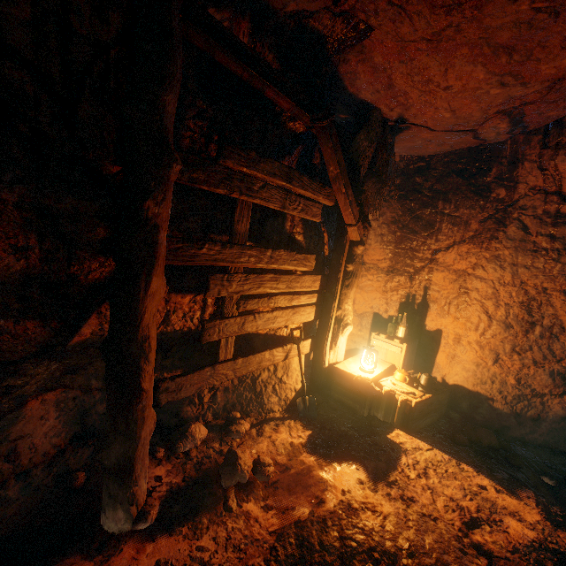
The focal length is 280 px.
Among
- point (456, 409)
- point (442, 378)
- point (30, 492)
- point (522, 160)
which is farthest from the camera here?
point (442, 378)

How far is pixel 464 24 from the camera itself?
238 centimetres

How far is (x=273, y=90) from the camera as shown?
2.71 metres

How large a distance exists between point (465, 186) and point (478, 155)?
52 centimetres

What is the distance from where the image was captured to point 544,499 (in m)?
3.12

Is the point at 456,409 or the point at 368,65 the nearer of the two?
the point at 368,65

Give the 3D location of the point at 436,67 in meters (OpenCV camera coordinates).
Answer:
(1.64, -2.30, 3.03)

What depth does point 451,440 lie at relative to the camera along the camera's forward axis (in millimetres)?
3977

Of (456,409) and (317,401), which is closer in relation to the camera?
(317,401)

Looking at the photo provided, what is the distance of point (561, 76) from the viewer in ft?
9.48

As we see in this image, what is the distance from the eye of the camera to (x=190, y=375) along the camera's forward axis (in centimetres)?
285

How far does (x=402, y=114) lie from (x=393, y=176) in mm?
824

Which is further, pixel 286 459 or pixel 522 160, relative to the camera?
pixel 522 160

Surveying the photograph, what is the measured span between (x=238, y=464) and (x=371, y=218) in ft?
16.2

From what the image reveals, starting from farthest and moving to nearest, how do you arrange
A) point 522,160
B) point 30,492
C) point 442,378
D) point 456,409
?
1. point 442,378
2. point 456,409
3. point 522,160
4. point 30,492

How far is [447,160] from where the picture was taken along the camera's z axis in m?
5.20

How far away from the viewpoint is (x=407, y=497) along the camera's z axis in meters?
2.90

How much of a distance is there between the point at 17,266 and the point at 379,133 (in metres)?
4.49

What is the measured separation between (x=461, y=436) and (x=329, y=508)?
2441 mm

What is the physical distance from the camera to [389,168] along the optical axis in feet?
14.7

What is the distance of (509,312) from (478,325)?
0.47 metres

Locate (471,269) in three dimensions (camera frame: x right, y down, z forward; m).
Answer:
(3.23, -0.23, 4.84)

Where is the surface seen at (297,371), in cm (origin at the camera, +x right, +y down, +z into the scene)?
(22, 137, 435)
